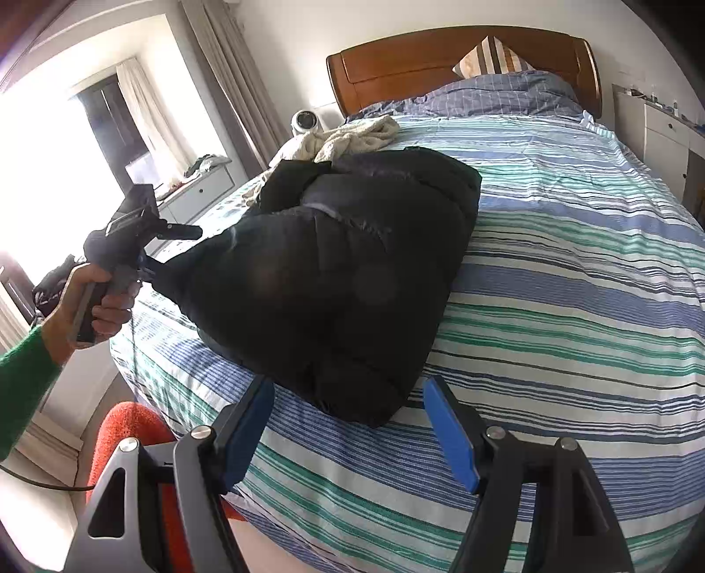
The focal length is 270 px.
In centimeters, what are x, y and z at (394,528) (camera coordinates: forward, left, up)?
(13.4, -2.9, -15.3)

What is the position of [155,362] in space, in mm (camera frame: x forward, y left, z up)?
(312, 288, -88)

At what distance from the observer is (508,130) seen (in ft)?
2.271

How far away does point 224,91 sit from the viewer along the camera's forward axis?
4.805 feet

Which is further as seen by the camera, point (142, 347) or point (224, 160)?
point (224, 160)

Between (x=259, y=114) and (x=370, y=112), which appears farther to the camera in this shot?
(x=259, y=114)

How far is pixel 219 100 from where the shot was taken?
1.521 m

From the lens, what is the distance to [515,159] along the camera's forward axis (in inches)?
19.85

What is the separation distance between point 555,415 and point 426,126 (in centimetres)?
113.3

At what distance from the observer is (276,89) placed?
172.7cm

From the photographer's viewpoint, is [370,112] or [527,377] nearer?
[527,377]

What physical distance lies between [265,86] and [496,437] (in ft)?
8.811

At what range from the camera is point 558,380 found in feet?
0.569

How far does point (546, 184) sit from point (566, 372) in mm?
414

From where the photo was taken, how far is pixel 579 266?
241 mm

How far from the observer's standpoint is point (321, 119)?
184.5 centimetres

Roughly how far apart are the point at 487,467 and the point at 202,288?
0.221 metres

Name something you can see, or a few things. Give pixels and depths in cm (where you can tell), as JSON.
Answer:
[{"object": "headboard", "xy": [441, 57]}, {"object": "cream garment", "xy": [353, 135], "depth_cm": 79.8}, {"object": "striped bedcover", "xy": [573, 309], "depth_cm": 21.0}, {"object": "black puffer jacket", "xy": [335, 282]}]
